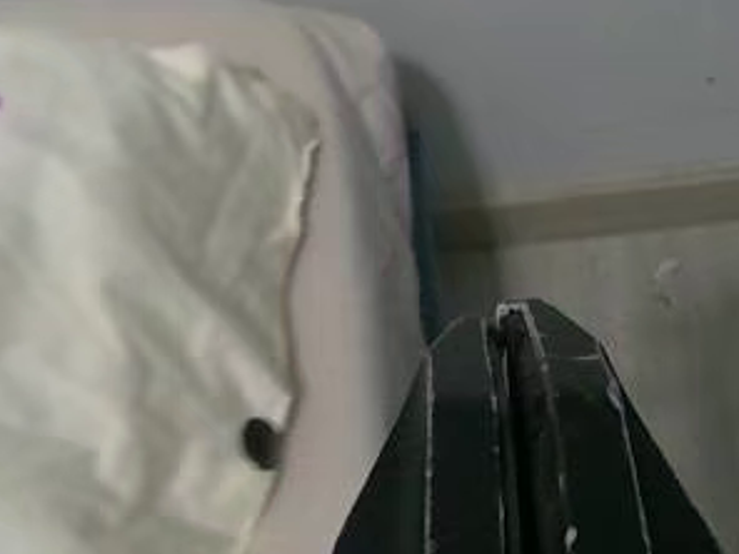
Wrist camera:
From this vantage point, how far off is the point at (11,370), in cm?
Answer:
39 cm
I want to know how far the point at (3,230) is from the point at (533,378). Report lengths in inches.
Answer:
14 in
